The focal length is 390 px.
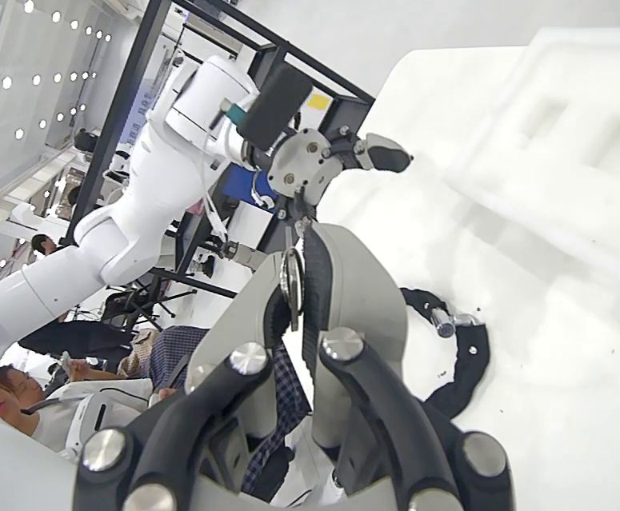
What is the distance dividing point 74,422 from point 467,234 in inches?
37.44

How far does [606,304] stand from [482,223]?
168mm

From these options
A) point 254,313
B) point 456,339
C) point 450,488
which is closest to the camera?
point 450,488

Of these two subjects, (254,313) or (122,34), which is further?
(122,34)

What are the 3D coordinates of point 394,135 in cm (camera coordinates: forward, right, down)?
(67.3, 14.4, -21.3)

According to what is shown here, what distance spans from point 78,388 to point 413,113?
3.639 ft

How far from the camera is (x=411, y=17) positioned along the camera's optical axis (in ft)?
6.343

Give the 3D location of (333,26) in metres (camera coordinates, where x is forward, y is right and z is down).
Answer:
(2.817, 0.159, -1.720)

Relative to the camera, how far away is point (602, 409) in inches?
11.65

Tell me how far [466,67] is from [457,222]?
247 millimetres

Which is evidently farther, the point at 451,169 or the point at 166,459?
the point at 451,169

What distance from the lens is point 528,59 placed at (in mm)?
417

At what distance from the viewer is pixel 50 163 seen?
18.017ft

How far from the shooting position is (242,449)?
8.6cm

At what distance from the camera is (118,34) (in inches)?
210.62

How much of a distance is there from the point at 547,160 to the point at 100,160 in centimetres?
101.6

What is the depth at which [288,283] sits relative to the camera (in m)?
0.112

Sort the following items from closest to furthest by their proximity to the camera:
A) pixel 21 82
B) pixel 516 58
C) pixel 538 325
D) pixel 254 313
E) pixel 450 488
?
pixel 450 488 < pixel 254 313 < pixel 538 325 < pixel 516 58 < pixel 21 82

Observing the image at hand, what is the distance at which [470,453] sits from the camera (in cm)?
7.0

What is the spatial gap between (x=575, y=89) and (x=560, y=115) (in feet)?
0.090

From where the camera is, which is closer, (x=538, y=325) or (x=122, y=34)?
(x=538, y=325)

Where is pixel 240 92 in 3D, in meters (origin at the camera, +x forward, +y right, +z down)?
(0.426, -0.081, -0.184)

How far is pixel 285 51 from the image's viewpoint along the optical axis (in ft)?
3.177
